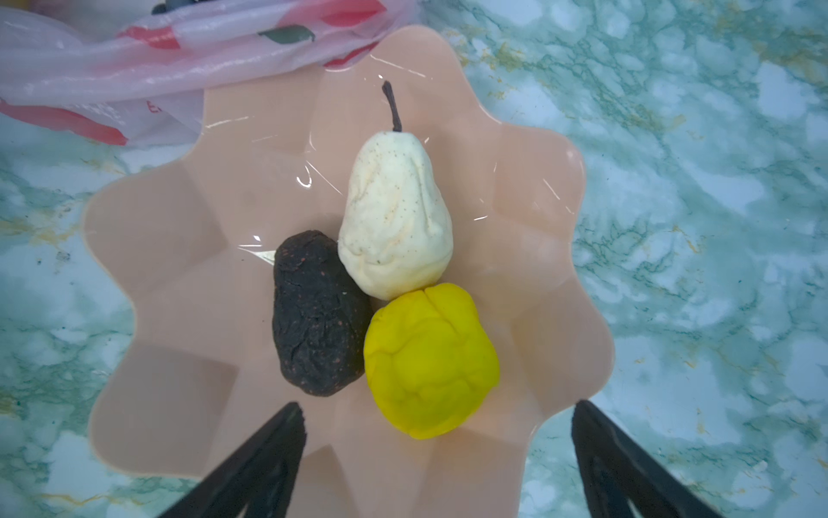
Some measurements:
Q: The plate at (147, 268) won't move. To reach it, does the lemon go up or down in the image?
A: up
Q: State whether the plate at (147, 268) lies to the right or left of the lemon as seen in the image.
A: left
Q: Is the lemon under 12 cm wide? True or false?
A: True.
